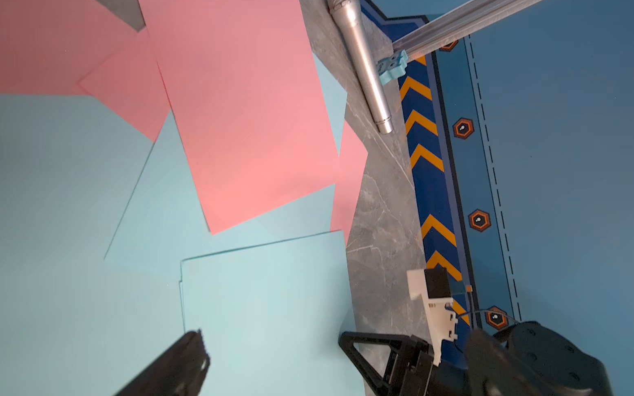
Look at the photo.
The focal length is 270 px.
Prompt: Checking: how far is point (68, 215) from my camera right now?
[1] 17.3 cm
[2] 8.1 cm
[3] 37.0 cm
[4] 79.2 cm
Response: 1

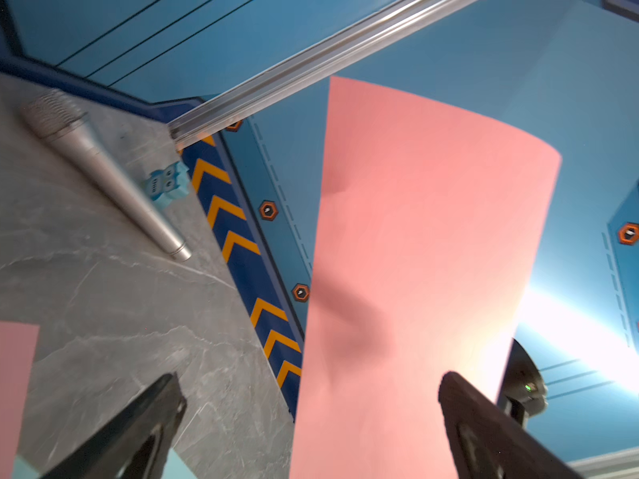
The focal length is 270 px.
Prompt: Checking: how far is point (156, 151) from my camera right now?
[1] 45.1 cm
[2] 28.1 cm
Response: 1

